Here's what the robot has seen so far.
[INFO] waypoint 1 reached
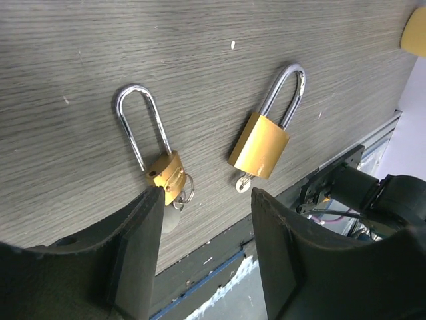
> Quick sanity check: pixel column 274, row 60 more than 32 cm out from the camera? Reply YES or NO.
NO
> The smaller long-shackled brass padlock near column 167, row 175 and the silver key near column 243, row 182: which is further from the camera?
the silver key
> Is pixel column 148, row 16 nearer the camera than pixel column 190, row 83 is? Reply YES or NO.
YES
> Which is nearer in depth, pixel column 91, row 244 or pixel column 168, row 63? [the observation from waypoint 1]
pixel column 91, row 244
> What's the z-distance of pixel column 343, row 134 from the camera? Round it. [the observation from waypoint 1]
41 cm
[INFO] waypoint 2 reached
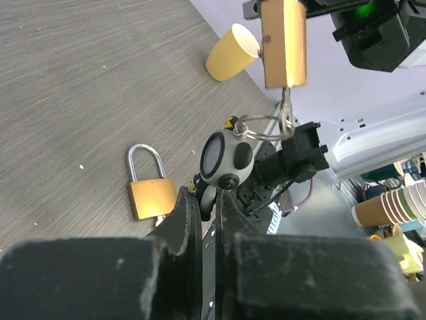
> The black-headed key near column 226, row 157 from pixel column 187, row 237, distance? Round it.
5 cm
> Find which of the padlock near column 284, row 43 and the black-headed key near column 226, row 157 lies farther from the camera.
the black-headed key
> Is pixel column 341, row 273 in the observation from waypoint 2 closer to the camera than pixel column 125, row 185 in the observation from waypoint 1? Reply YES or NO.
YES
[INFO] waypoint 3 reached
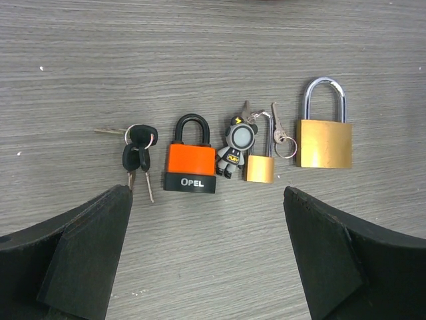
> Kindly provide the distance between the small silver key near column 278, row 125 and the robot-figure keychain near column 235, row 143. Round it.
6 cm
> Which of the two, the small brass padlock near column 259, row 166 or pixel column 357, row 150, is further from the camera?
pixel column 357, row 150
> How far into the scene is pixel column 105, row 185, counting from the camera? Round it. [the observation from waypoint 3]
23 cm
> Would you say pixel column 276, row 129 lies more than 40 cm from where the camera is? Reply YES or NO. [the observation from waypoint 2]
YES
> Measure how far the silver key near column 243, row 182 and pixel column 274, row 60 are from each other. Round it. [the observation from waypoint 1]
11 cm
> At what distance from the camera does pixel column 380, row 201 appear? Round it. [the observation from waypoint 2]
70 cm
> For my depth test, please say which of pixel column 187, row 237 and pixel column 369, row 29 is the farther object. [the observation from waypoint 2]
pixel column 369, row 29
